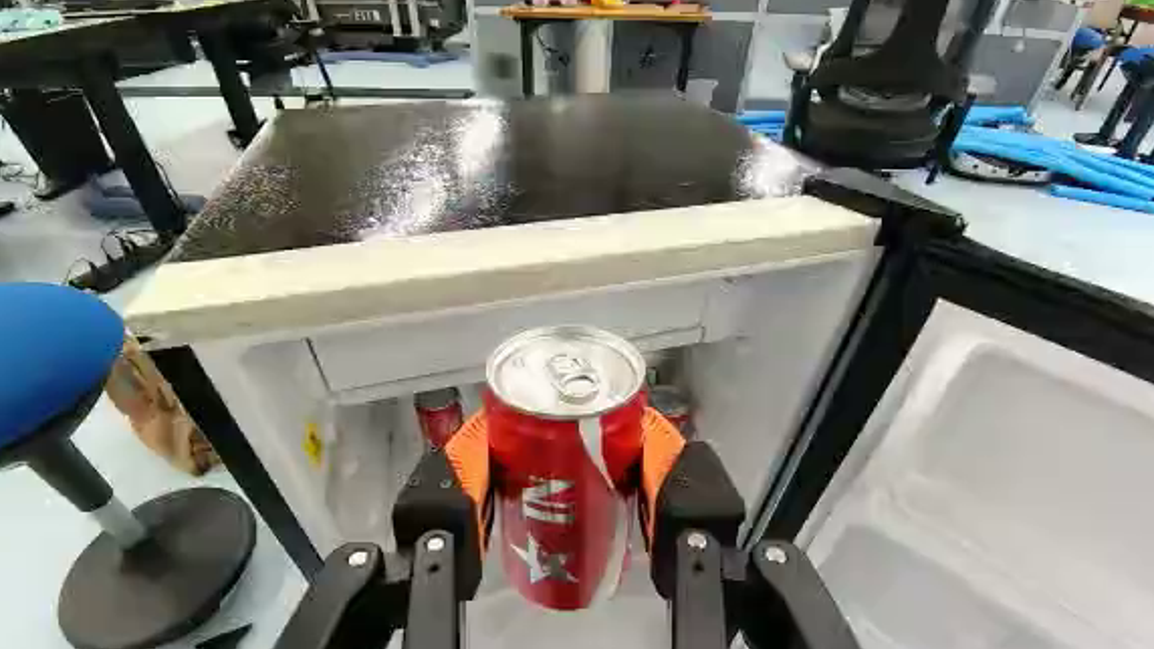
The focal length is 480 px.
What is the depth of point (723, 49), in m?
2.831
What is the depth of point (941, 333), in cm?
30.2
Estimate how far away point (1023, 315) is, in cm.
27.1
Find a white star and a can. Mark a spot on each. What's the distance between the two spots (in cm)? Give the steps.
White star: pixel (545, 567), depth ≈ 18.2 cm
Can: pixel (567, 385), depth ≈ 16.3 cm
Difference across the image ≈ 7.1 cm
Depth difference = 18.2 − 16.3 = 1.9 cm
Distance = √(difference across the image² + depth difference²) = √(7.1² + 1.9²) = 7.3 cm
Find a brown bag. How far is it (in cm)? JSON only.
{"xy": [136, 385], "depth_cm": 103.7}
